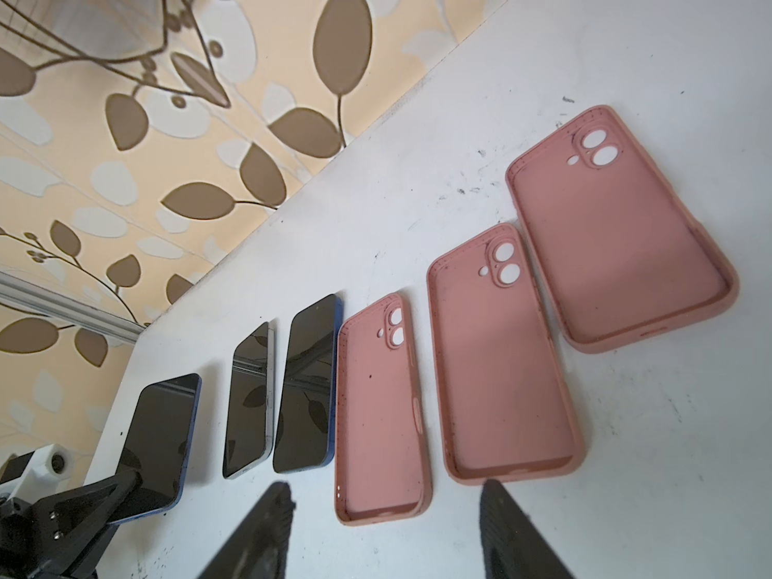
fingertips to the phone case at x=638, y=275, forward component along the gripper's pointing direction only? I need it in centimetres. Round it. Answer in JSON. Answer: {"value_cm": 10}
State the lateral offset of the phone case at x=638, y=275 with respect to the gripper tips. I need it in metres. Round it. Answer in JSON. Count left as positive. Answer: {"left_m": -0.13}
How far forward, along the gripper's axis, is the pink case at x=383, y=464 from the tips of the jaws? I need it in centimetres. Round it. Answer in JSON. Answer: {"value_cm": 10}
